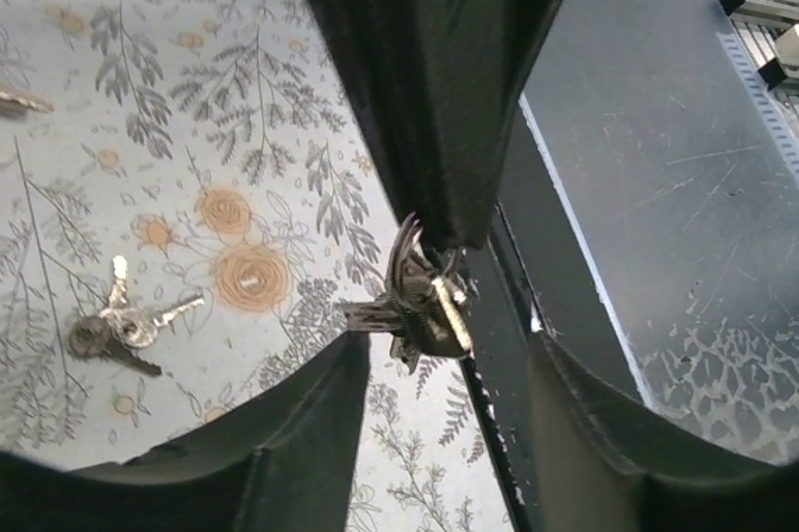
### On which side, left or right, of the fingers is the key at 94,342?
Left.

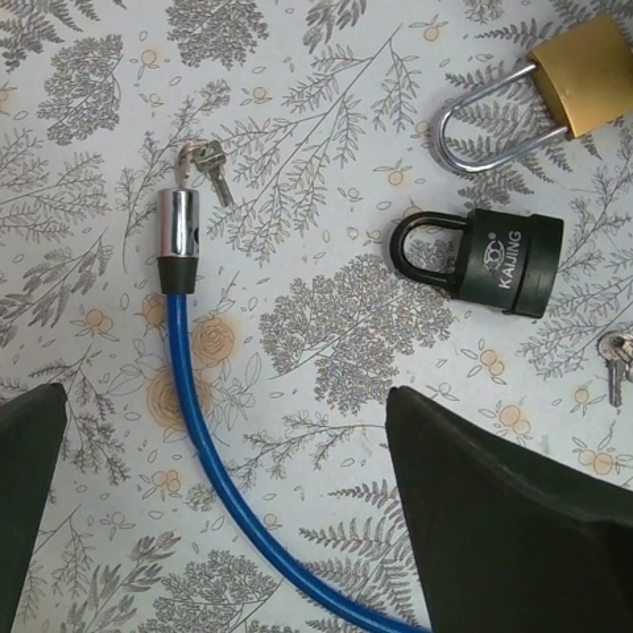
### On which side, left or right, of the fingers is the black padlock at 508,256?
Right.

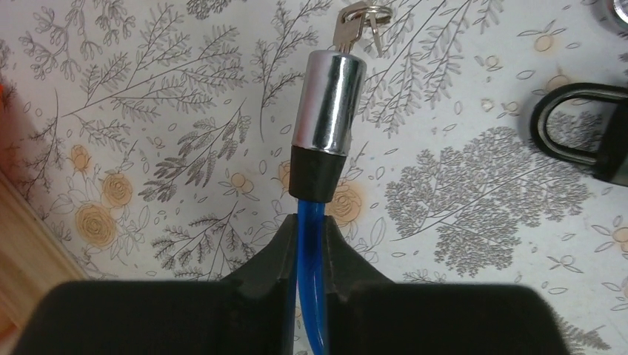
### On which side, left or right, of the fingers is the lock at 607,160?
Right.

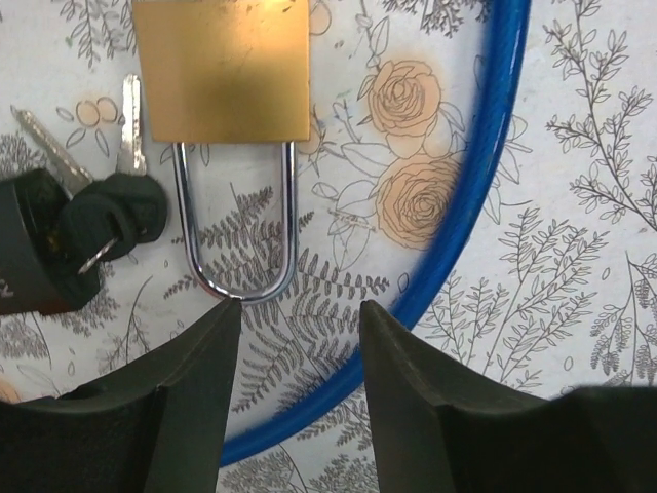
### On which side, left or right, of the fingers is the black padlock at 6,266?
Left.

